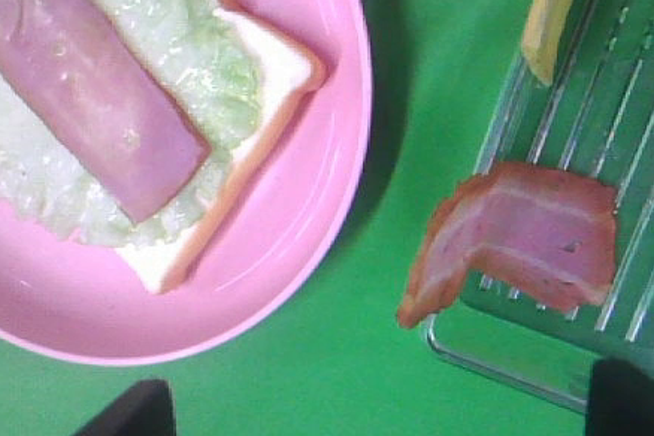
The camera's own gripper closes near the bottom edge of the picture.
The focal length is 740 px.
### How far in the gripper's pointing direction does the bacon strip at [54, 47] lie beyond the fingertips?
17.6 centimeters.

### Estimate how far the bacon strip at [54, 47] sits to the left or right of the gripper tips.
Left: 10.8 centimeters.

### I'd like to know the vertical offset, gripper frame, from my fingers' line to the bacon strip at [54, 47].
Up: 3.8 centimeters.

